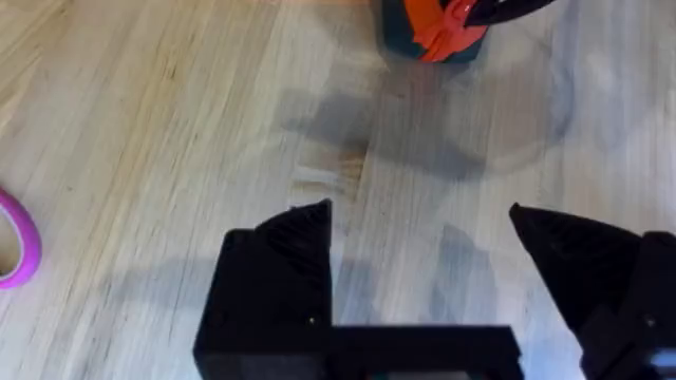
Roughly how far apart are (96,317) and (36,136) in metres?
0.12

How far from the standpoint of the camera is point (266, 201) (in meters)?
0.26

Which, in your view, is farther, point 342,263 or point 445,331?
point 342,263

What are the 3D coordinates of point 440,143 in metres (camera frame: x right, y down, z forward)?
(0.080, -0.039, 0.292)

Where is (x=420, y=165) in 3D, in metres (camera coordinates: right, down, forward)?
(0.064, -0.021, 0.284)

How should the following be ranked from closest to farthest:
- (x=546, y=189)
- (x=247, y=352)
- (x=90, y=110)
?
(x=247, y=352) → (x=90, y=110) → (x=546, y=189)

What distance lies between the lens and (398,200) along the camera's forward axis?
0.28 meters

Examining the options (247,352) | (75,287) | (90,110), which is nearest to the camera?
(247,352)

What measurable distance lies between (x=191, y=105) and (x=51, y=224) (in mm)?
114

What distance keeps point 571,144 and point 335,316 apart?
0.769ft

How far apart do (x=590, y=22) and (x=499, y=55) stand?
0.346 ft

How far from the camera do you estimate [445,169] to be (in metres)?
0.29

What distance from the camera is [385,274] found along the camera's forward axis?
260 millimetres

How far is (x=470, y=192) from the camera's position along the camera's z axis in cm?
28.6

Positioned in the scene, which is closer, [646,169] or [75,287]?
[75,287]

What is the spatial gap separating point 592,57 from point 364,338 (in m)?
0.36

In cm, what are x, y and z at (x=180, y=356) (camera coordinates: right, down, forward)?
(-9.2, 9.6, 22.8)

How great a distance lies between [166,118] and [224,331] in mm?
202

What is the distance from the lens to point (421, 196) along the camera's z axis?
27.8 centimetres

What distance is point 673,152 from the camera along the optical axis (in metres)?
0.33

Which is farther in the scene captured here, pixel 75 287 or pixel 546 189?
pixel 546 189

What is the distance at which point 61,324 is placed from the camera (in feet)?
0.73

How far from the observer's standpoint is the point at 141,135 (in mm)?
256
